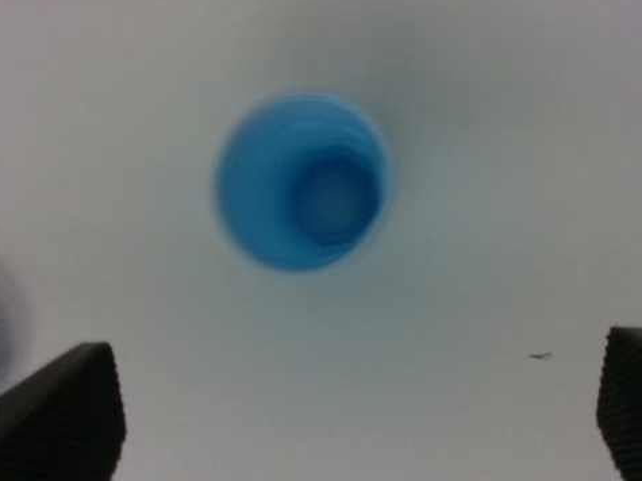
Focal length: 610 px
Projected onto the approach axis, the distance from the fingertips to the cup at (303,183) comes to 19 centimeters.
